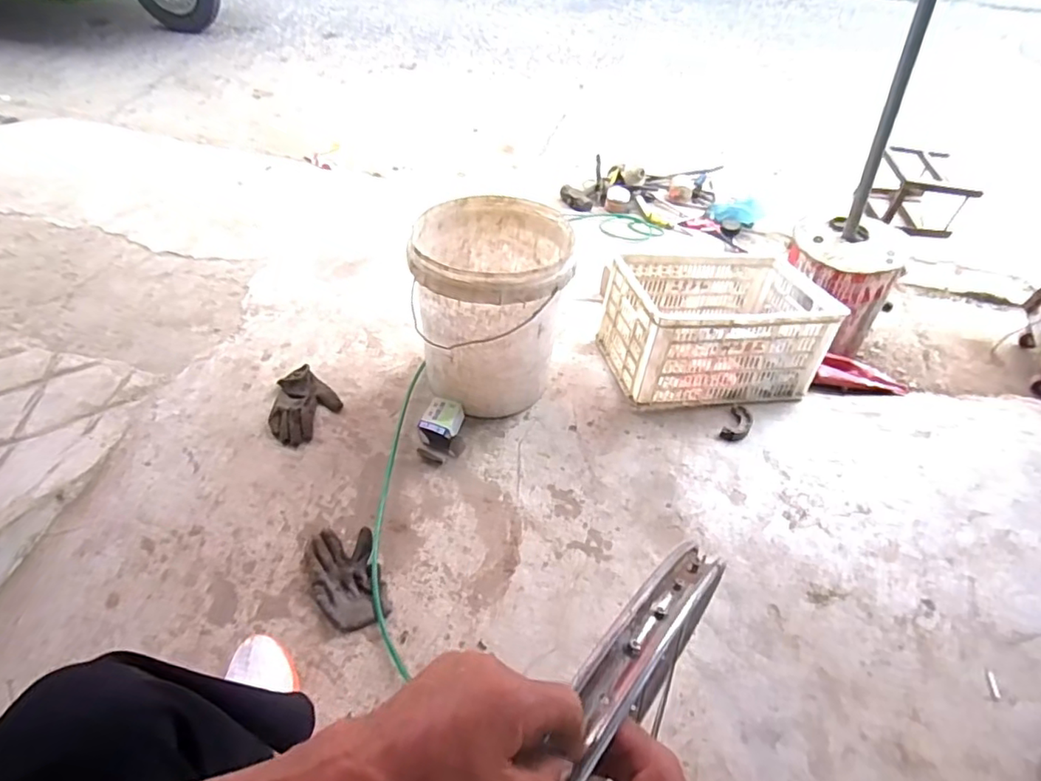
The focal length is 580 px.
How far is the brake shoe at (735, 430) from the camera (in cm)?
125.0
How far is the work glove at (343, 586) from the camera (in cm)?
96.8
